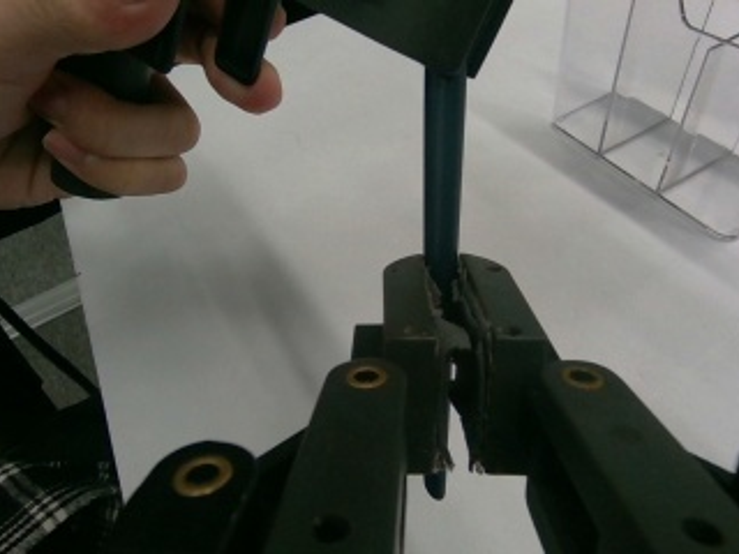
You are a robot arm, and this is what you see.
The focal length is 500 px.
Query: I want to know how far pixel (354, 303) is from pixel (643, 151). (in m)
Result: 0.167 metres
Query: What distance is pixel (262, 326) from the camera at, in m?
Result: 0.248 metres
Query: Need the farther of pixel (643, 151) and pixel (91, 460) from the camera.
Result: pixel (91, 460)
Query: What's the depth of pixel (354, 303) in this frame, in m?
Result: 0.247 metres
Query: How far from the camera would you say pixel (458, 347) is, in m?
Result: 0.081 metres
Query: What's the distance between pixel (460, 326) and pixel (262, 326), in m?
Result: 0.176 metres
